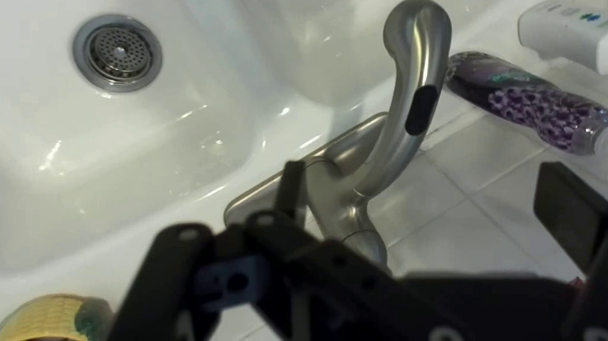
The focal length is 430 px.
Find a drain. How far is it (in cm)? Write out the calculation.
Location: (117, 45)
Edges: (117, 15), (117, 91)
Size in pixels = 91 - 15 = 76 px
Real size ≈ 11.1 cm
Depth = focal length * real size / size in pixels = 430 * 11.1 / 76 = 62.8 cm
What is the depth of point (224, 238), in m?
0.12
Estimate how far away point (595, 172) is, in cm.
48.3
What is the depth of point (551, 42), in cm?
55.2
